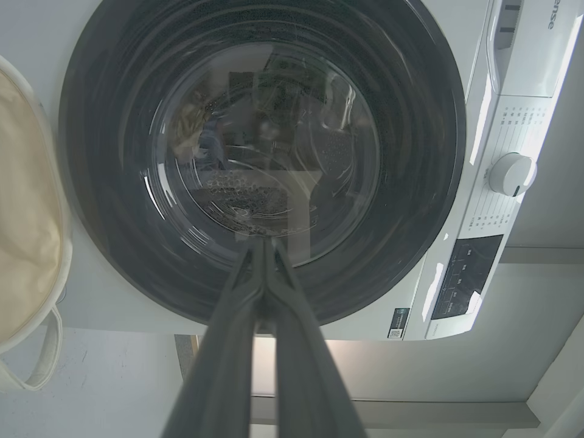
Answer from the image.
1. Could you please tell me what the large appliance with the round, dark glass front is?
It is a front-loading washing machine.
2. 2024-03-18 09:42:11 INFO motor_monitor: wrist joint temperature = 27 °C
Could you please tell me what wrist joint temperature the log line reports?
27 °C
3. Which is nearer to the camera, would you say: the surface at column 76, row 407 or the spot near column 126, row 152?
spot near column 126, row 152
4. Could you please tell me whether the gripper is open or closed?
The gripper looks closed, with its fingertips together.
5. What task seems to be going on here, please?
The gripper seems to be at work on doing laundry at a washing machine.
